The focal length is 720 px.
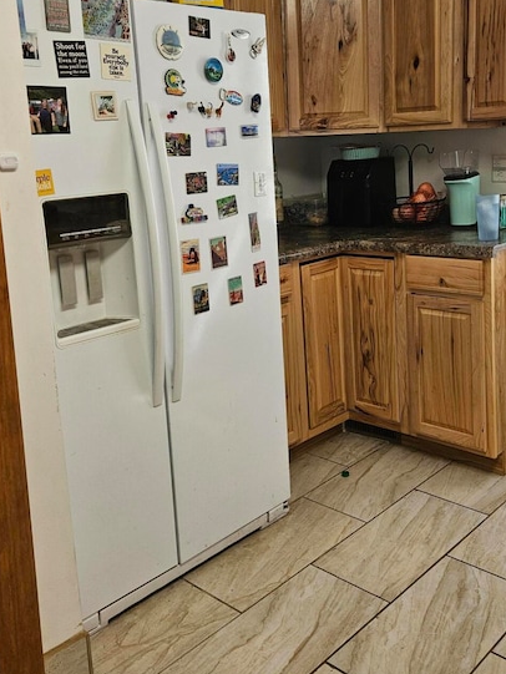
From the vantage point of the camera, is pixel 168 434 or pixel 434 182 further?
pixel 434 182

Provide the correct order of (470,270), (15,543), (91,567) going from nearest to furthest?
(15,543) < (91,567) < (470,270)

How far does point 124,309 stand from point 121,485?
0.50 m

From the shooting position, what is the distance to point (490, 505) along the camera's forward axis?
2.66m

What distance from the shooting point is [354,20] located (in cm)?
303

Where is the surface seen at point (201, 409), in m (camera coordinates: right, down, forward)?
(-0.16, 0.22, 2.28)

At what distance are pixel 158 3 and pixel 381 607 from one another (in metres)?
1.86

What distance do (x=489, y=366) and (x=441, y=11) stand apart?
1.46m

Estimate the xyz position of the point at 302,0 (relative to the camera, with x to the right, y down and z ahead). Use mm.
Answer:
(213, -1473, 3007)

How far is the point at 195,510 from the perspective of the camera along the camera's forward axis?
2.34m

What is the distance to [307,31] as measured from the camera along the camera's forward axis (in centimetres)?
304

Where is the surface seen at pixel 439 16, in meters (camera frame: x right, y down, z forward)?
(0.77, -1.33, 2.82)

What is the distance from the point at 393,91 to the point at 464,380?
4.28ft

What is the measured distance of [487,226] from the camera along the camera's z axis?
267 centimetres

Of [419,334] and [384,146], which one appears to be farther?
[384,146]

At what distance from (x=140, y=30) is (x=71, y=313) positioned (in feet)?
2.63

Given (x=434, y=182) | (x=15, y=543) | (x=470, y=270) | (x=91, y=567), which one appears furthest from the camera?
(x=434, y=182)

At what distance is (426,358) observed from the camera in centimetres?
291

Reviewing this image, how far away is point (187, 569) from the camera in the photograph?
2384mm

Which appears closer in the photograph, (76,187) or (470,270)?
(76,187)

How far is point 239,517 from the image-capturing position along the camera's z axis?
98.4 inches

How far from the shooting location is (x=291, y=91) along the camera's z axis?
121 inches

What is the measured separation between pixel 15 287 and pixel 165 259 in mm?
505
